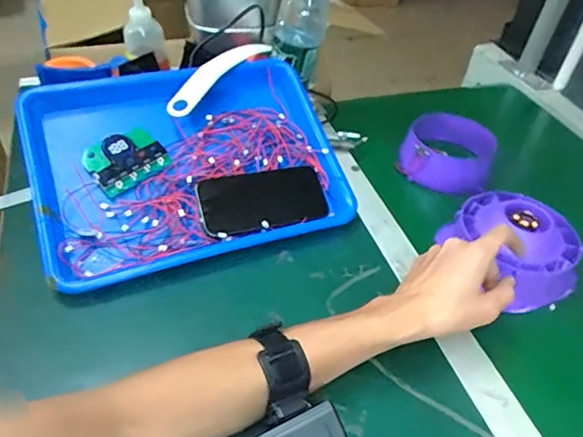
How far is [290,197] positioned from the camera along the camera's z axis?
0.552 metres

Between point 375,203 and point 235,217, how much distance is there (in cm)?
19.4

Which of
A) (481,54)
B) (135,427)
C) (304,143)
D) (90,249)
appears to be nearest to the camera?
(135,427)

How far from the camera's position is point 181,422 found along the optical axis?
33.7 cm

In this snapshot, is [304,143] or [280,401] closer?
[280,401]

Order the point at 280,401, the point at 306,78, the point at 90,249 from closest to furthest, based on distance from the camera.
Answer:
the point at 280,401, the point at 90,249, the point at 306,78

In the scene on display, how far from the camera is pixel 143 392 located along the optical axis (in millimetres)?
331

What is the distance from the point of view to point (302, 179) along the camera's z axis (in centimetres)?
56.9

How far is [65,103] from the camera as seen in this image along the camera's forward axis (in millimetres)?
568

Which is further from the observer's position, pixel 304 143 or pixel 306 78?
pixel 306 78

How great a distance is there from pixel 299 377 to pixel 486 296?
0.598 ft

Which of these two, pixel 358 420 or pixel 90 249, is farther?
pixel 90 249

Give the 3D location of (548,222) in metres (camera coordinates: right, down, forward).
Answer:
(0.272, 0.004, 0.517)

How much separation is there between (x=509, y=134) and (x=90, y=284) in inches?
32.93

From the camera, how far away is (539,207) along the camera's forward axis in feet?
1.733

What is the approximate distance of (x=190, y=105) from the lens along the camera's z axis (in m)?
0.577

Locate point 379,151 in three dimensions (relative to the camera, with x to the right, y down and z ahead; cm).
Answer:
(12.6, -9.7, 70.2)

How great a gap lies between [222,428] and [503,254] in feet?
1.048

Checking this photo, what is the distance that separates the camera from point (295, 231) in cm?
53.6

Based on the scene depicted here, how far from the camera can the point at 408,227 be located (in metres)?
0.767

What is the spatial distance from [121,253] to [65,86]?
208mm

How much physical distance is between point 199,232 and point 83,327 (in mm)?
290

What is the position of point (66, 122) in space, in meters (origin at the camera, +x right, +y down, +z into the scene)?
(-0.271, -0.116, 0.587)
